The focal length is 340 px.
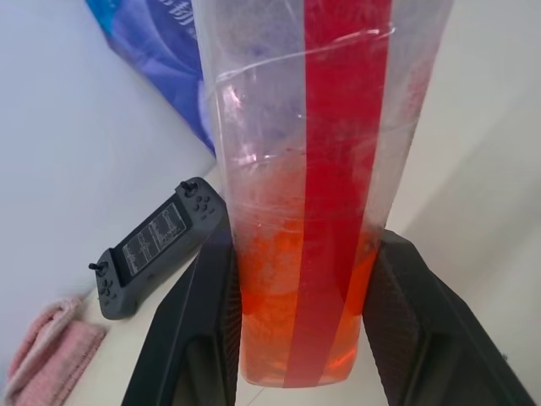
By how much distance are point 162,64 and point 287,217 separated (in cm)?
40.0

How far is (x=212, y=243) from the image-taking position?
7.8 cm

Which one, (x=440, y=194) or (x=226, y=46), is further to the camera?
(x=440, y=194)

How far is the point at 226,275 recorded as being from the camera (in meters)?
0.068

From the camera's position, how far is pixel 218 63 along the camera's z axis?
6.2 cm

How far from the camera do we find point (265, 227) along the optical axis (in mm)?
67

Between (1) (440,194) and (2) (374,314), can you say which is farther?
(1) (440,194)

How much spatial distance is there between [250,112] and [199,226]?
34.8cm

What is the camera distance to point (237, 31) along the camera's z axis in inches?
2.30

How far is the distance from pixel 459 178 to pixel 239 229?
23.1cm

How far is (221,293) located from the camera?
0.063 metres

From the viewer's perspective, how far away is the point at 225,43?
60mm

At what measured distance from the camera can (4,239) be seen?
0.462 m

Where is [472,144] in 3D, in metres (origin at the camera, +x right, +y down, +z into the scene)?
(0.155, -0.047, 0.263)

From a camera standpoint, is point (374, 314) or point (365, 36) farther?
point (374, 314)

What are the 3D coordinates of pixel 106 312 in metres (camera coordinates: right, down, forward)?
(-0.207, 0.134, 0.408)

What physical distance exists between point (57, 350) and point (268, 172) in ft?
1.698

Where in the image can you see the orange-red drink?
(292, 312)
